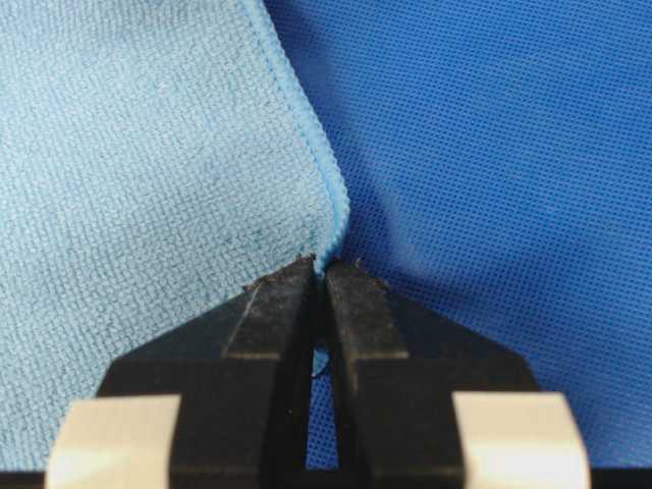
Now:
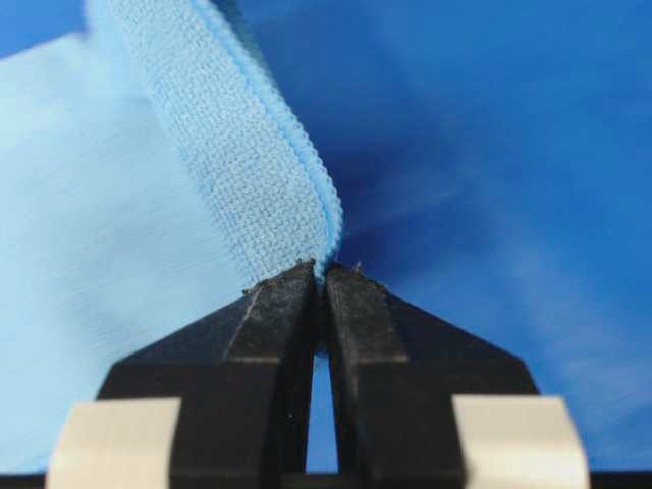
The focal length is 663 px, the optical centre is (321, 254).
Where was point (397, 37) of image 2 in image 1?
out of view
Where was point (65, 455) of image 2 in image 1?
on the gripper
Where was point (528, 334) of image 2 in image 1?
hidden
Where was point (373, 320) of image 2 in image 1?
on the gripper
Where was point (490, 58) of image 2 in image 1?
out of view
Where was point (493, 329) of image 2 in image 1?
hidden
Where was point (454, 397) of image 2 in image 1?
on the gripper
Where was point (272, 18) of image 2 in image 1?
out of view
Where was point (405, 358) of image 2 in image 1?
on the gripper
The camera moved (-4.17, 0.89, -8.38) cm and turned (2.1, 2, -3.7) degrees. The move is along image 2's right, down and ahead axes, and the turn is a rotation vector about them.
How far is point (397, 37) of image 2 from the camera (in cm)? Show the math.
Same point in image 1: out of view, so can't triangulate
Depth by eye ≈ 24.7 cm
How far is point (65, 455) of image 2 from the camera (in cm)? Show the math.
Same point in image 1: it moves with the camera, so can't triangulate
Depth by eye ≈ 6.8 cm
